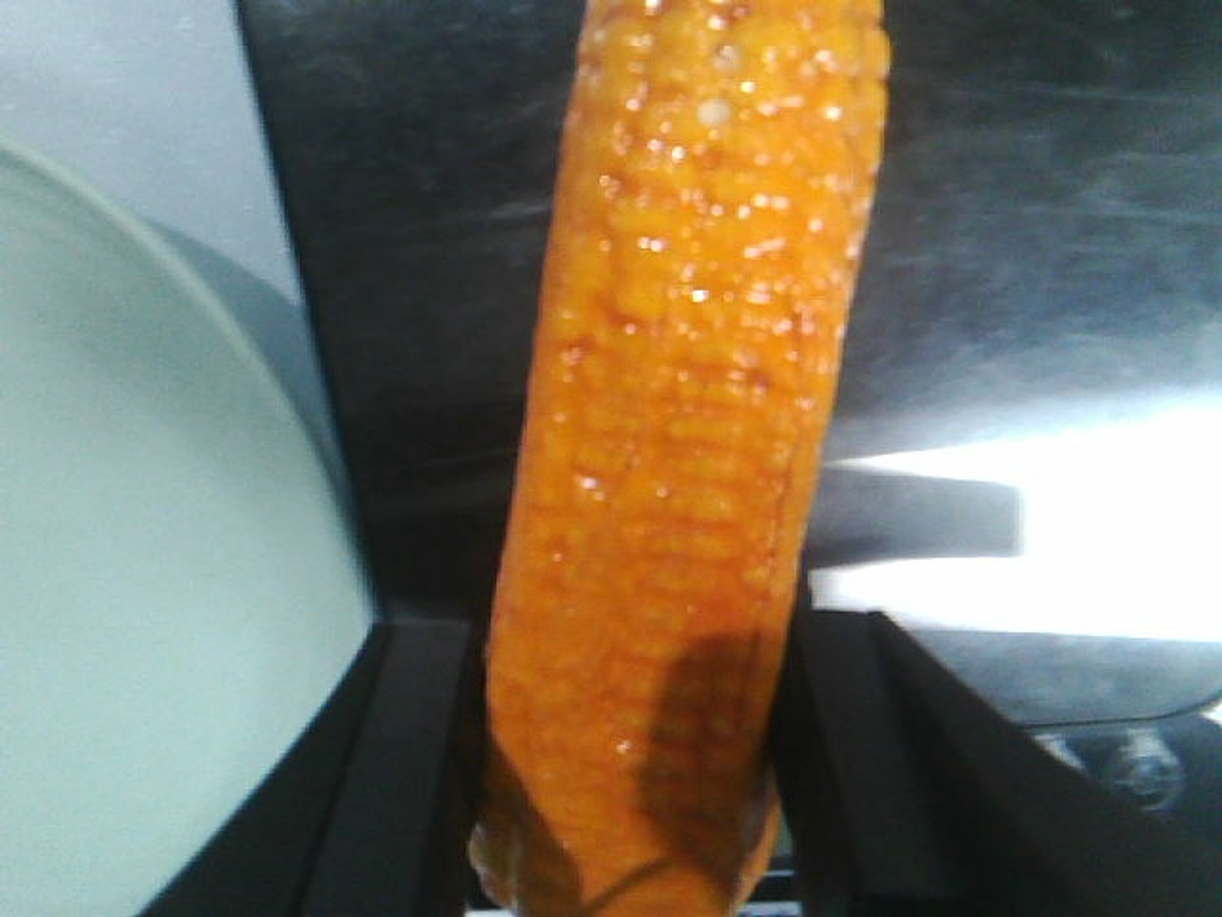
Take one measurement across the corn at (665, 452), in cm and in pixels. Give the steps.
True size ≈ 3.1 cm
Opposite edges: (524, 432), (813, 474)
Size in the image = √((813 - 524)² + (474 - 432)²) = 292 px
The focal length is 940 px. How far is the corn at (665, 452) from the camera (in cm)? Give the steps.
Distance = focal length · true size / size in the image = 940 · 3.1 / 292 = 10.0 cm
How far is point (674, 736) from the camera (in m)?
0.10
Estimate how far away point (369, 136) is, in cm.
13.8
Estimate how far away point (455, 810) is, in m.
0.09
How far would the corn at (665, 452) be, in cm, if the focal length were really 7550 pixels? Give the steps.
Distance = focal length · true size / size in the image = 7550 · 3.1 / 292 = 80.2 cm
